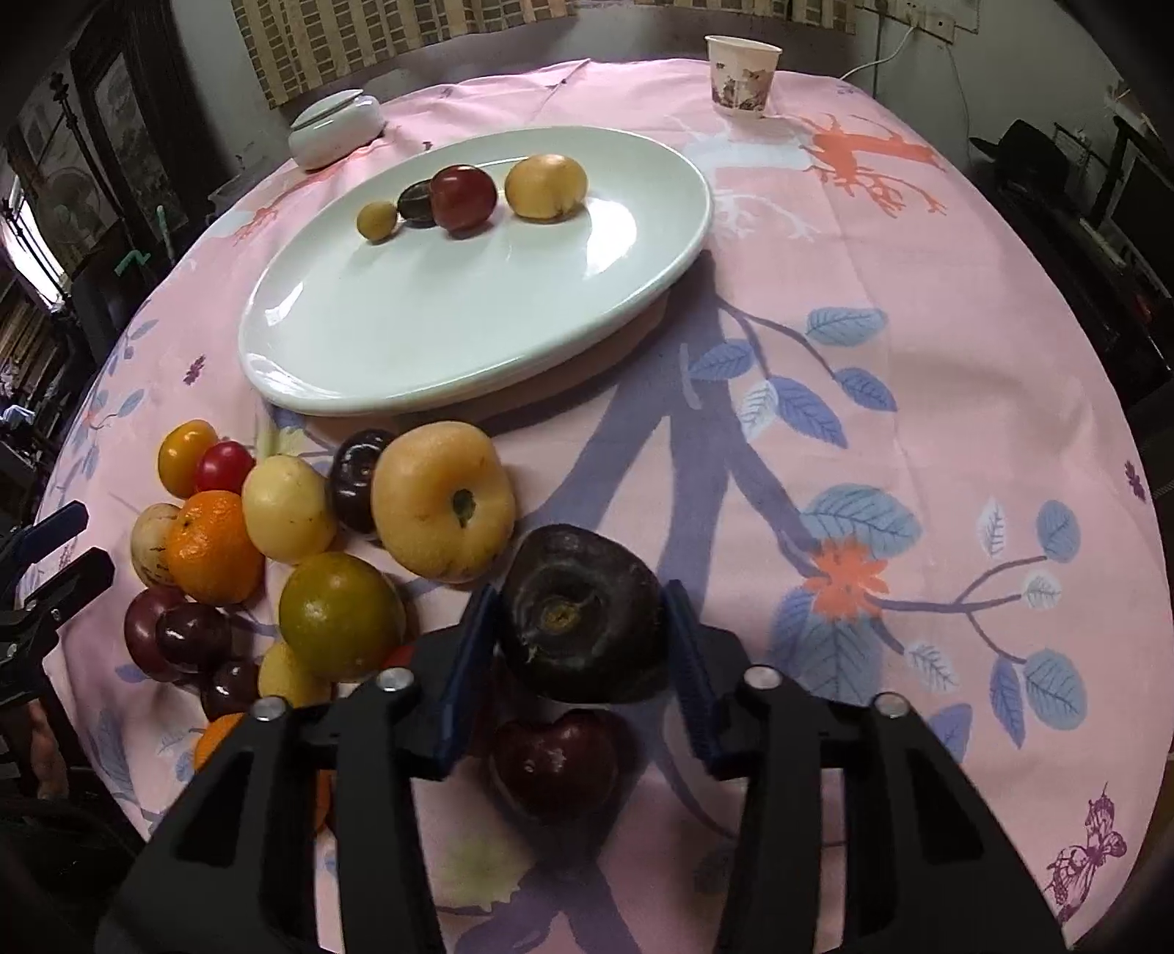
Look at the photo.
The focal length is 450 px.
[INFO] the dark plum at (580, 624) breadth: 41 mm
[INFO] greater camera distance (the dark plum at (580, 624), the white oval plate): The white oval plate
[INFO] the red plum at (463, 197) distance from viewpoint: 202 mm
